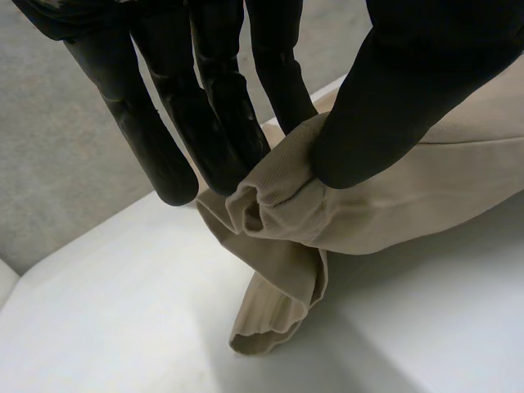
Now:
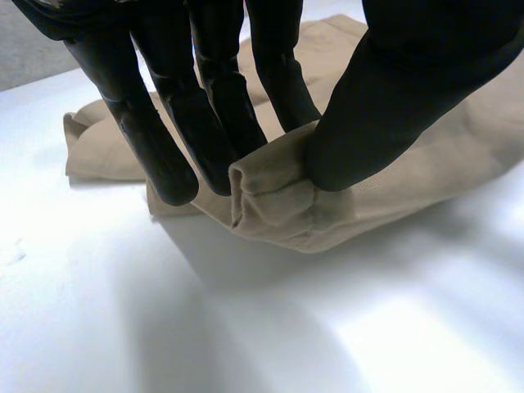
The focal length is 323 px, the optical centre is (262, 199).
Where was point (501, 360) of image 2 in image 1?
out of view
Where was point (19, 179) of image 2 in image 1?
[181, 290]
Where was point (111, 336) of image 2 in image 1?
out of view
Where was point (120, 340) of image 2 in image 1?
out of view
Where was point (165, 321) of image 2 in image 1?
out of view
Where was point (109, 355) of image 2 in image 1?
out of view
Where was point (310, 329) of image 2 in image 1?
out of view
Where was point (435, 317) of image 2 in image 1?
out of view
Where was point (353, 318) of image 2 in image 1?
out of view
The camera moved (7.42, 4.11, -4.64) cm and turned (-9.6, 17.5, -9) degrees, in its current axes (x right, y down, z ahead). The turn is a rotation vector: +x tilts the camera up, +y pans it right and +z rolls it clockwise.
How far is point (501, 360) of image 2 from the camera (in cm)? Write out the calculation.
Same point in image 1: out of view, so can't triangulate
Depth by eye ~ 15.7 cm
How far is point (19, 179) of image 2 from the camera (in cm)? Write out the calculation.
Same point in image 1: (181, 290)
Lens distortion: small
Without the rotation = (181, 290) rotated by (9.6, -17.5, 9) degrees = (57, 219)
Shift in y = 219 - 179 = 40 px
Pixels from centre = 219 - 199 = 20 px
Depth = (focal length * move down - pixels from centre * move ahead) / shift = (323 * 4.11 - 20 * (-4.64)) / 40 = (1327.53 - (-92.8)) / 40 = 1420.33 / 40 = 35.5 cm
